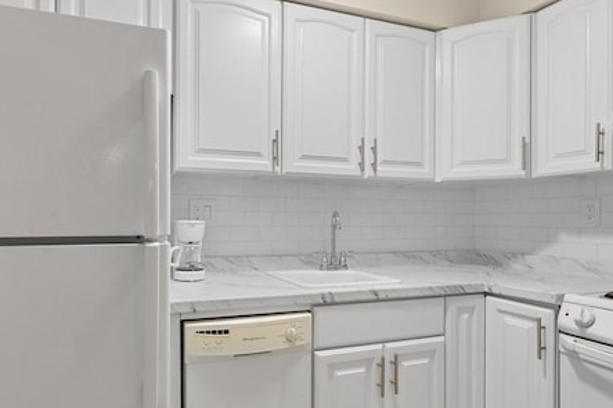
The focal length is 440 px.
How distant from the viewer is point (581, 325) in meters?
1.60

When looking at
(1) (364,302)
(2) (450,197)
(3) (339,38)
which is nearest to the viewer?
(1) (364,302)

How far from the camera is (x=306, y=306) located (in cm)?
160

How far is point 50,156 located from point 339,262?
65.5 inches

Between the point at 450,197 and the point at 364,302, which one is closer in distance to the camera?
the point at 364,302

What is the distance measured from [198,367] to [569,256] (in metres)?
1.94

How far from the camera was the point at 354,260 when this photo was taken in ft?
8.12

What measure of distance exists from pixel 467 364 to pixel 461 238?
1072 mm

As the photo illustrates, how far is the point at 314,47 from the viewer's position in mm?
2098

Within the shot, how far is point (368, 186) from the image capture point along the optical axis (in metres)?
2.57

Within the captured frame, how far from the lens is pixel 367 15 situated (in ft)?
7.33

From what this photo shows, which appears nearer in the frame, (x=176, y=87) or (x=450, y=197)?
(x=176, y=87)

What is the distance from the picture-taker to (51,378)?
0.89 m

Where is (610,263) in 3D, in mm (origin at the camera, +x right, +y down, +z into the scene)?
(1391, 280, 2181)

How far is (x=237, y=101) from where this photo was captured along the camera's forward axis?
1.92 metres

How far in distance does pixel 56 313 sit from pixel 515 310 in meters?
1.67

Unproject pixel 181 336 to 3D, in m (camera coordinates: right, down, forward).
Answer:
(-0.41, 0.44, 1.40)

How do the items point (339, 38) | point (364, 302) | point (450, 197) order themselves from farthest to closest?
1. point (450, 197)
2. point (339, 38)
3. point (364, 302)

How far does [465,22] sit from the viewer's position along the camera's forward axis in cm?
251

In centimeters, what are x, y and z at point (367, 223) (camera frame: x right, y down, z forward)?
(34, 11, 257)

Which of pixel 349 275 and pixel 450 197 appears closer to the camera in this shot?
pixel 349 275

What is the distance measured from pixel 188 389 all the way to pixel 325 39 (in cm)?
164

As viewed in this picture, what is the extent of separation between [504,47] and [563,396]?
1580mm
